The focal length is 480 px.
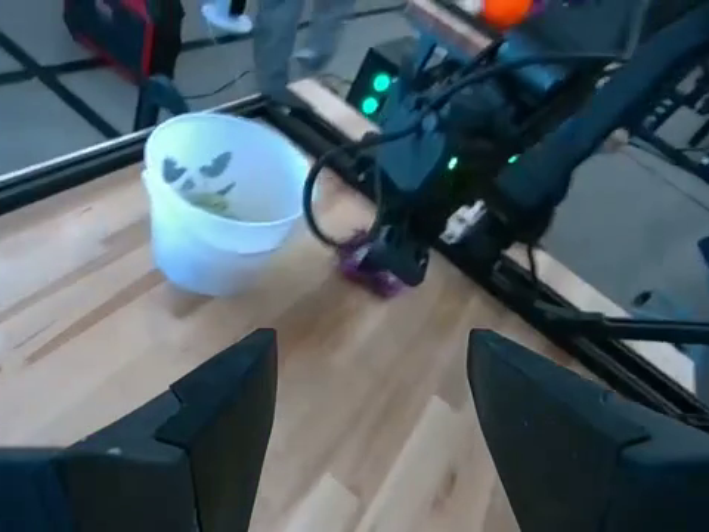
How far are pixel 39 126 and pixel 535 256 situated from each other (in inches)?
69.14

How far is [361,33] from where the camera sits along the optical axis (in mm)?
3362

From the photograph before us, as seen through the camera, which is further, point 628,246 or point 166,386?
point 628,246

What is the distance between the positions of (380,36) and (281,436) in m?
3.564

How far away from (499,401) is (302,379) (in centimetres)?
36.0

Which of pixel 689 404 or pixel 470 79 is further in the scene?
pixel 689 404

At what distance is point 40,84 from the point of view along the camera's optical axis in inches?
70.36

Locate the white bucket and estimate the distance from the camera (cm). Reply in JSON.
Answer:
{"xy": [222, 200], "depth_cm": 49.1}

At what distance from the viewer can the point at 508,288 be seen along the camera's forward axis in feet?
2.068

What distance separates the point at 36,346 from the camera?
0.354 metres

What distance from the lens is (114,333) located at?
0.387m

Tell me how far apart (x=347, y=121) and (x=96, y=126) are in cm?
142.6

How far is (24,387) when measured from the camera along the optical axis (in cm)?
33.2

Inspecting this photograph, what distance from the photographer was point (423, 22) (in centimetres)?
150.9

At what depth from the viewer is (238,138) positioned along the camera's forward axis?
455mm

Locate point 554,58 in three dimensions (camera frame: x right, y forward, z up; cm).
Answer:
(14.3, 34.9, 14.9)

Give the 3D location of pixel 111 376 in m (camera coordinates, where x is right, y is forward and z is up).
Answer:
(-0.190, 0.364, -0.086)

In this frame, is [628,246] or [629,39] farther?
[628,246]
